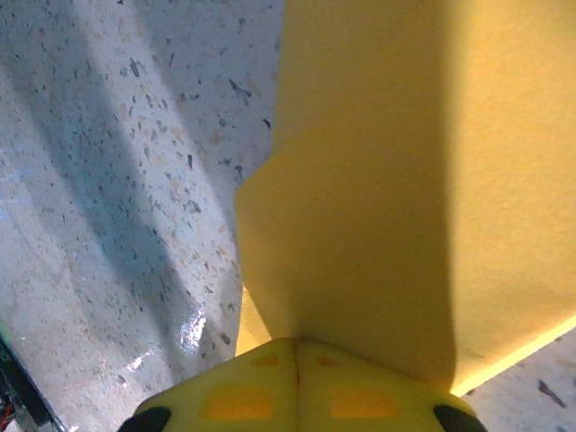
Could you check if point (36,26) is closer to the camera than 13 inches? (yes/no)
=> Yes.
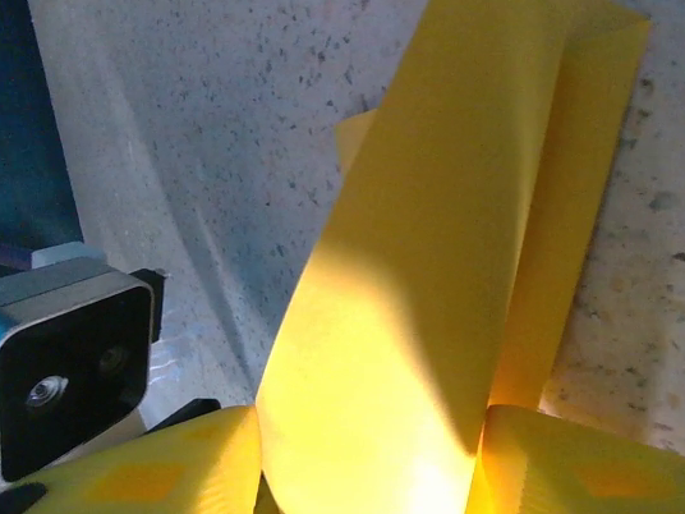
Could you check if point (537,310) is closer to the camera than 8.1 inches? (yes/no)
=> Yes.
